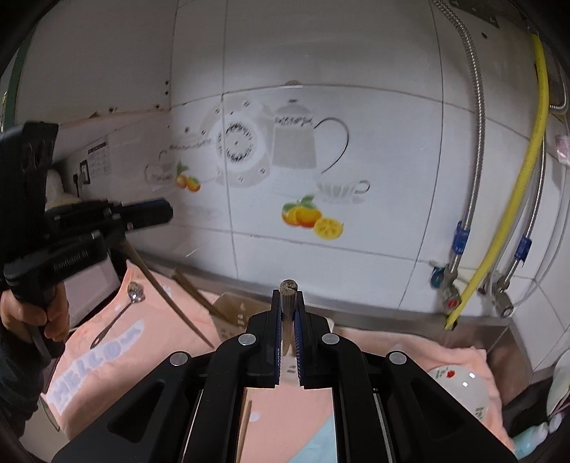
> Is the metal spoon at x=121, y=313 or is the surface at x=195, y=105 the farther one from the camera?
The metal spoon at x=121, y=313
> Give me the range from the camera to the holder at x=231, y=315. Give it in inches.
About 15.2 inches
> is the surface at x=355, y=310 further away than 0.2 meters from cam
Yep
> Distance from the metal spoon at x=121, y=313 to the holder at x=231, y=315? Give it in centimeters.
About 37.4 centimeters
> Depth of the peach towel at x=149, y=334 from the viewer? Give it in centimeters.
About 42.5 centimeters
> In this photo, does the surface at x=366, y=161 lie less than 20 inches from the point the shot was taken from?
Yep
